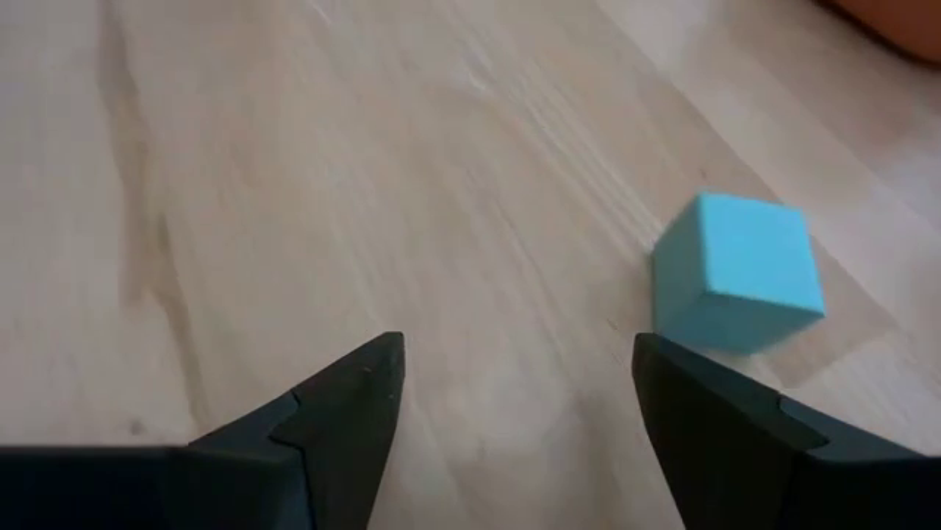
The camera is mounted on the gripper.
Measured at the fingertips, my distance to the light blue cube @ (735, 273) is 2.2 inches.
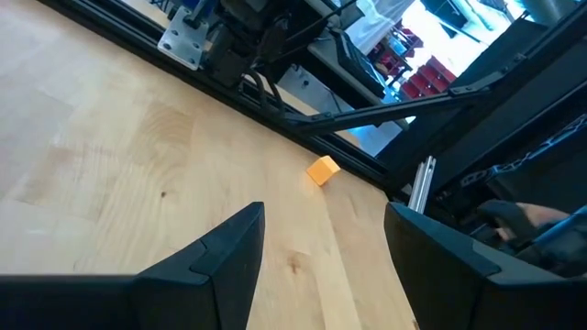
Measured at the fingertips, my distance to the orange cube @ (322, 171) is 11.8 inches.
